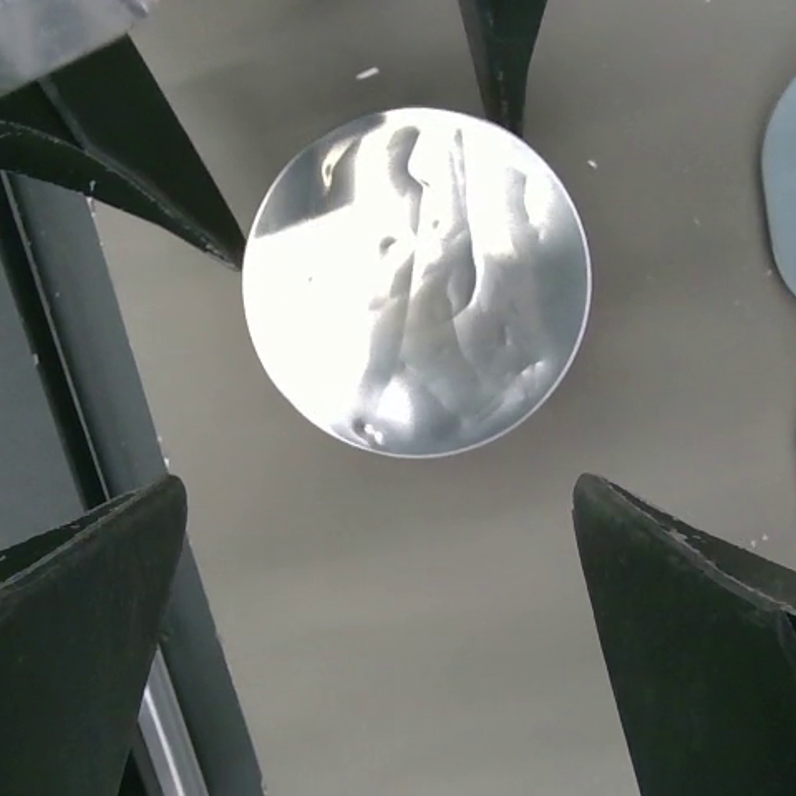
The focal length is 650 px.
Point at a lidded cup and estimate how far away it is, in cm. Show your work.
Pixel: (417, 282)
Edge pixels: (417, 108), (417, 456)
Size in pixels = 456 − 108 = 348 px
Real size ≈ 8.3 cm
Distance from the camera = focal length × real size / size in pixels = 650 × 8.3 / 348 = 15.5 cm
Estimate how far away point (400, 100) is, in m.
0.243
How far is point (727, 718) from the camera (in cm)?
8.2
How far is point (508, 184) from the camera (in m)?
0.150
